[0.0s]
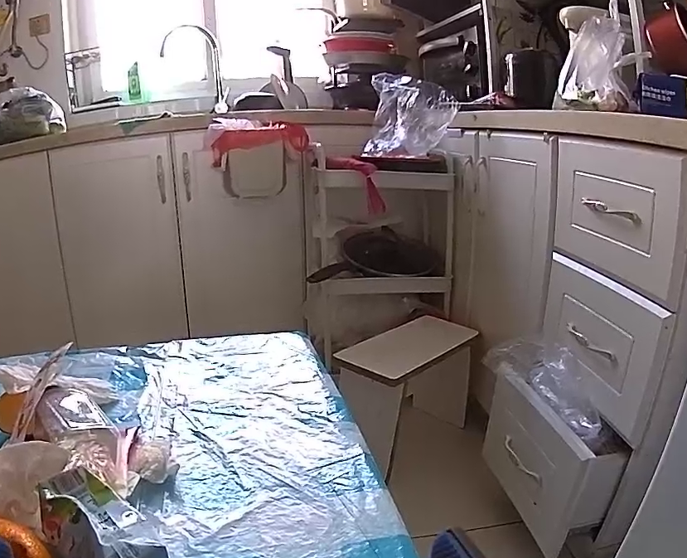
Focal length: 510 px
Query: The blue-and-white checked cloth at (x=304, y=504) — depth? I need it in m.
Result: 0.37
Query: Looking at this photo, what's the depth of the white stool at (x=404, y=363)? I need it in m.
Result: 1.04
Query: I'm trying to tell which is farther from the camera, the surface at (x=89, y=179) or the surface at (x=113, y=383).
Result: surface at (x=89, y=179)
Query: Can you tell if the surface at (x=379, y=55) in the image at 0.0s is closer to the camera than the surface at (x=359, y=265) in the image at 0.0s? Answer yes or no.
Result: No.
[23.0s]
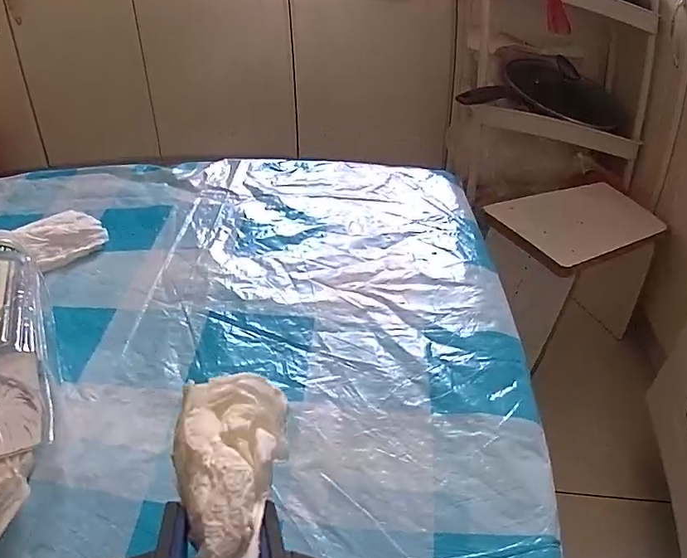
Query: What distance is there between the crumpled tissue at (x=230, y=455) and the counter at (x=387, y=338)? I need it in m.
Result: 0.15
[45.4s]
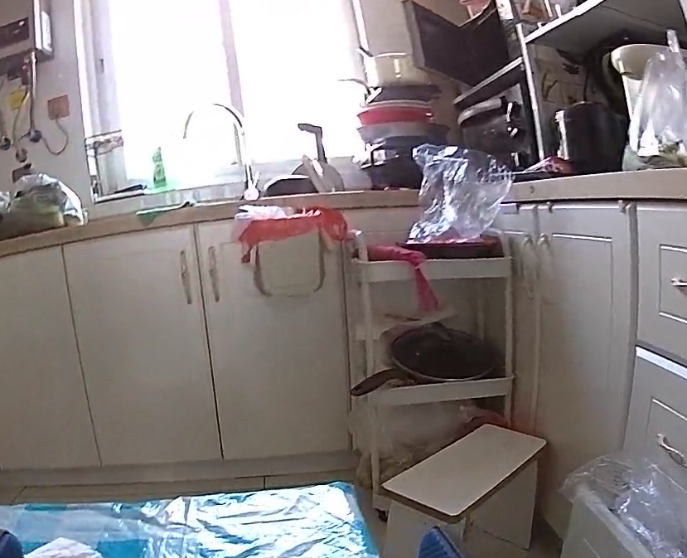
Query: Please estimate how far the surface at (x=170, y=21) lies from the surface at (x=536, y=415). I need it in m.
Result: 1.88
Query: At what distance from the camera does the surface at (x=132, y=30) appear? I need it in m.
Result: 1.79
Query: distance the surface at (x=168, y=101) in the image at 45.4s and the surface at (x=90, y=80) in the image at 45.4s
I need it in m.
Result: 0.33
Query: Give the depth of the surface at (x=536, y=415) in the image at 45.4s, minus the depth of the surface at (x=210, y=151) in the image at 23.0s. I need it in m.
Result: -0.22
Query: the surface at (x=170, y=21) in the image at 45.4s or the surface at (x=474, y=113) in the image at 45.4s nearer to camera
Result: surface at (x=474, y=113) in the image at 45.4s
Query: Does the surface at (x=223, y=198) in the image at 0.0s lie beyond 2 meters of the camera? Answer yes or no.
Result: No.
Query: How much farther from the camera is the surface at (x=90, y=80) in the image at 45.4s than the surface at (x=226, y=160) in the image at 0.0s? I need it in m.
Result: 0.42
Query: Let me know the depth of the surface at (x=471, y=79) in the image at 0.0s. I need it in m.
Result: 1.47
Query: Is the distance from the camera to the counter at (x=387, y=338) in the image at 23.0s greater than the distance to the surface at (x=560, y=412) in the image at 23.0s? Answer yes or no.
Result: No.
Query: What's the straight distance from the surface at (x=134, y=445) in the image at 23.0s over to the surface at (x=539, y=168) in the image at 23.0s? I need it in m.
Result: 0.99
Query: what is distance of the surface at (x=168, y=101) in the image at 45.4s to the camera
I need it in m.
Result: 1.83
